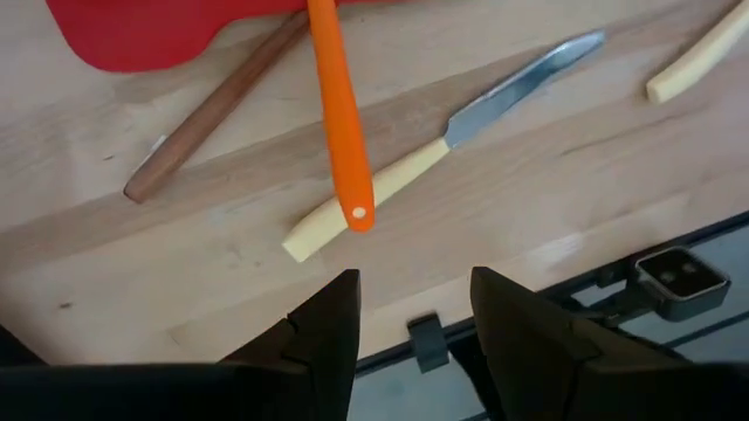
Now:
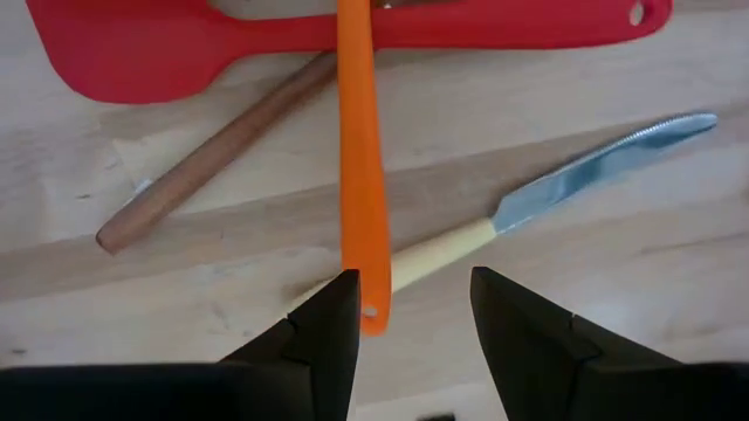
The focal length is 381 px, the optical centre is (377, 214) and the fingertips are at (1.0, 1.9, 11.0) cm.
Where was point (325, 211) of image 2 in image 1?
[312, 147]
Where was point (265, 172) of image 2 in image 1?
[259, 118]
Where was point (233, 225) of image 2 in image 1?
[237, 167]
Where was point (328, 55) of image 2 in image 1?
[299, 14]
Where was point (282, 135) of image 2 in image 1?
[270, 84]
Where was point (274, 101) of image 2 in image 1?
[261, 55]
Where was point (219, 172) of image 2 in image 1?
[221, 123]
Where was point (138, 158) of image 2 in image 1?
[151, 119]
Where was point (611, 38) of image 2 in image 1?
out of view
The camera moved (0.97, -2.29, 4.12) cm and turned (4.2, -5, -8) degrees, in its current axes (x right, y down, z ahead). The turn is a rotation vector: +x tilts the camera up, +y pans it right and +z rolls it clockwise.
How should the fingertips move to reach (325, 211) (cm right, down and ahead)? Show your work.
In image 1: (312, 147)
Lens distortion: small
Corrected for the turn = (312, 147) rotated by (-4.2, 5, 8) degrees = (354, 170)
Disparity in y = 170 - 211 = -41 px
Pixels from centre = 170 - 214 = -44 px
Depth = (focal length * move down - pixels from centre * move ahead) / disparity = (381 * (-2.29) - (-44) * 4.12) / (-41) = (-872.49 - (-181.28)) / (-41) = -691.21 / (-41) = 16.9 cm
Right of the camera = (x - centre x) * depth / focal length = (325 - 377) * 16.9 / 381 = -2.3 cm
Down from the camera = (y - centre y) * depth / focal length = (211 - 214) * 16.9 / 381 = -0.1 cm
Offset = (right, down, depth) - fingertips = (-2.3, -0.1, 16.9) - (1.0, 1.9, 11.0) = (-3.3, -2.0, 5.9) cm
Between the fingers? no
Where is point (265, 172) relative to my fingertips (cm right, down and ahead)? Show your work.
In image 1: (259, 118)
Lens distortion: small
Corrected for the turn = (259, 118) rotated by (-4.2, 5, 8) degrees = (308, 136)
Disparity in x = 308 - 265 = 43 px
Pixels from centre = 308 - 377 = -69 px
Depth = (focal length * move right - pixels from centre * move ahead) / disparity = (381 * 0.97 - (-69) * 4.12) / 43 = (369.57 - (-284.28)) / 43 = 653.85 / 43 = 15.2 cm
Right of the camera = (x - centre x) * depth / focal length = (265 - 377) * 15.2 / 381 = -4.5 cm
Down from the camera = (y - centre y) * depth / focal length = (172 - 214) * 15.2 / 381 = -1.7 cm
Offset = (right, down, depth) - fingertips = (-4.5, -1.7, 15.2) - (1.0, 1.9, 11.0) = (-5.5, -3.6, 4.2) cm
Between the fingers? no
